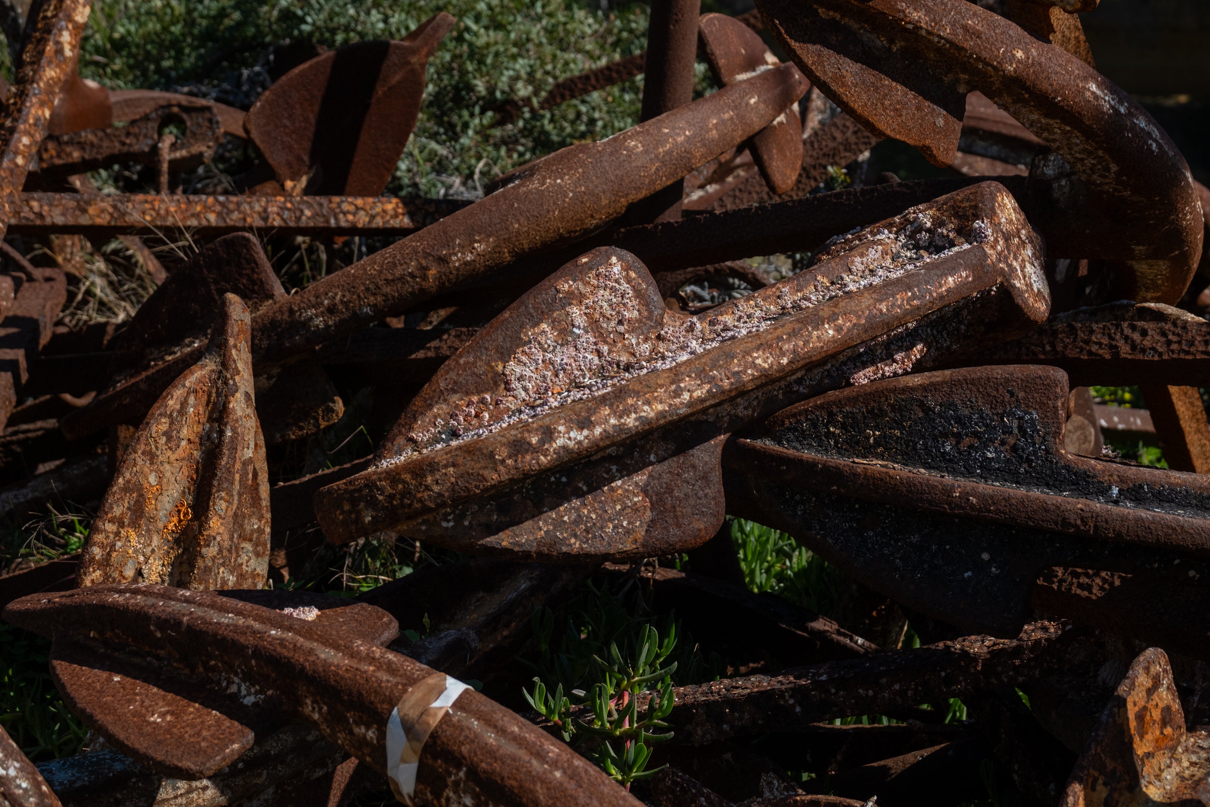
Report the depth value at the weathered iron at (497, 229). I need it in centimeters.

109.4 centimeters

